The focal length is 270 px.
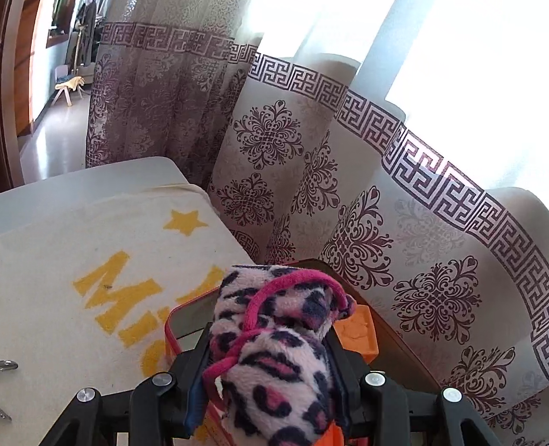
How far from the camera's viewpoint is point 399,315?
0.31 m

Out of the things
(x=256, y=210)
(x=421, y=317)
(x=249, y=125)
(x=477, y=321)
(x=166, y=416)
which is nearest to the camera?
(x=166, y=416)

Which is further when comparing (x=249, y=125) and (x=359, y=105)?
(x=249, y=125)

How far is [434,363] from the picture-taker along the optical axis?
10.64 inches

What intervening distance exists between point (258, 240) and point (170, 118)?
32.0cm

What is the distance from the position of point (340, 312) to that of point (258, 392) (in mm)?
56

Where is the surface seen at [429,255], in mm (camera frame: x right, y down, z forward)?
(161, 29, 240)

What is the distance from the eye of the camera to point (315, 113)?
421mm

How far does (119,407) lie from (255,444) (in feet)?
0.14

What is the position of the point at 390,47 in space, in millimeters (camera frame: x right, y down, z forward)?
(138, -218, 246)

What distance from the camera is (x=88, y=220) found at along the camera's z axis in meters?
0.28

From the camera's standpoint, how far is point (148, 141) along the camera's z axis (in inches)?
17.29

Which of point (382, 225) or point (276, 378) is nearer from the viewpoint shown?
point (276, 378)

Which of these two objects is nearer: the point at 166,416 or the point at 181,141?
the point at 166,416

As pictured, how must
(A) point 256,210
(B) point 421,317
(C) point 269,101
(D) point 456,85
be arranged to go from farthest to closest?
(A) point 256,210
(C) point 269,101
(B) point 421,317
(D) point 456,85

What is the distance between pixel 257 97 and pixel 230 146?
113 millimetres

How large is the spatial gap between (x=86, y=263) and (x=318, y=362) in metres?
0.28

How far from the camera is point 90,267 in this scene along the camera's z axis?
0.777ft

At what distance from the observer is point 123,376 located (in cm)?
16.7

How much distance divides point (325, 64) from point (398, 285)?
0.35 metres

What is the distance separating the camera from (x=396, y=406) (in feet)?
0.18

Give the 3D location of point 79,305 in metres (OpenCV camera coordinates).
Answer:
(-0.193, 0.073, 0.199)

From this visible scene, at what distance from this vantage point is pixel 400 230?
237 millimetres
